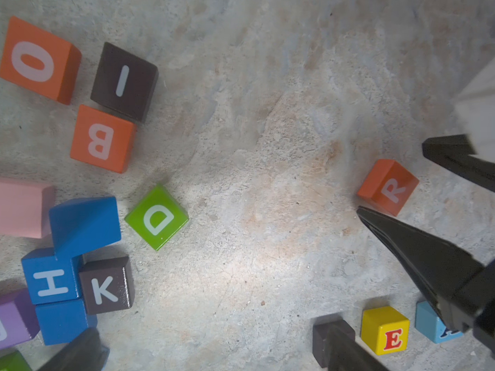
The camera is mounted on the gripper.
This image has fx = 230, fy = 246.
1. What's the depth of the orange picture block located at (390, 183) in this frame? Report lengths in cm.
about 17.1 cm
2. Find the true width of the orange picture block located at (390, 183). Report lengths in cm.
about 3.4 cm
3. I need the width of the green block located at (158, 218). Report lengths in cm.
about 3.0 cm
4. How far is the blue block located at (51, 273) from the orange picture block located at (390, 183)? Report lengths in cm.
about 23.7 cm
